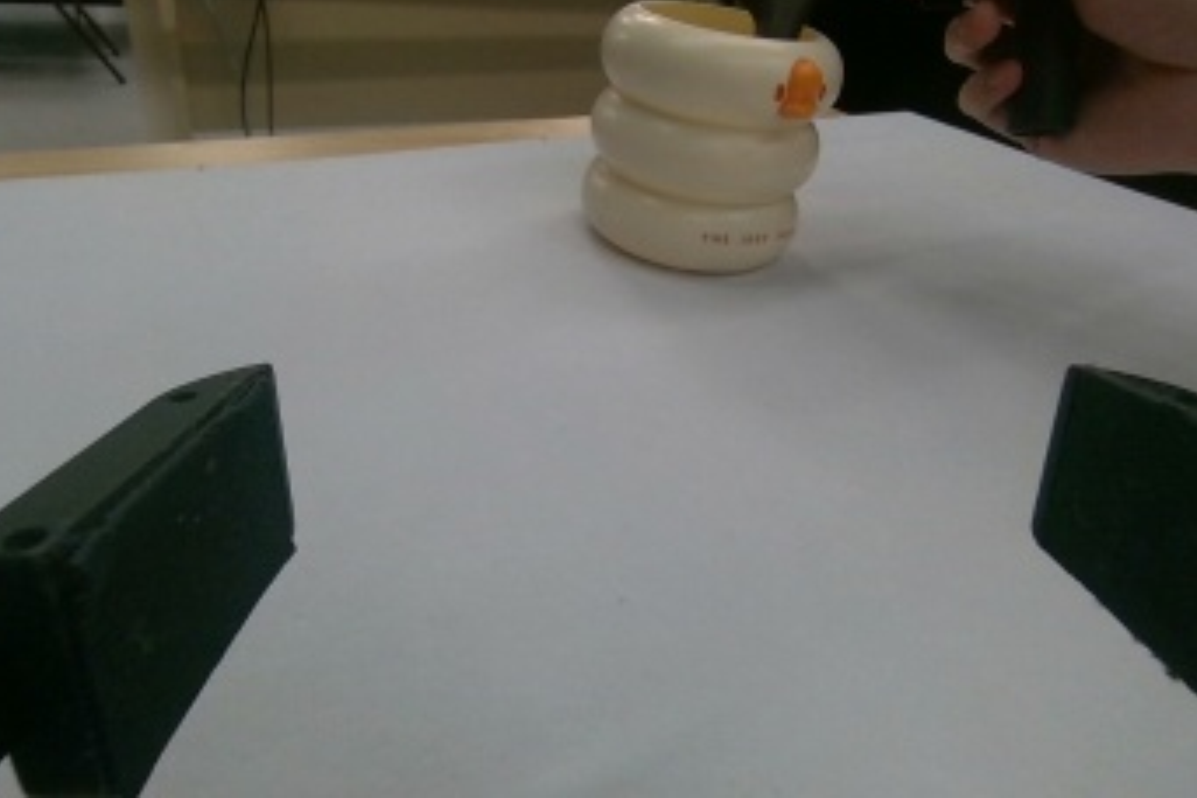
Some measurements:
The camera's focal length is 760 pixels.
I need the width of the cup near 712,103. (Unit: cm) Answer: 9.7 centimeters
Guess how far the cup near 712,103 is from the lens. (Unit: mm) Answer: 292 millimeters from the camera.
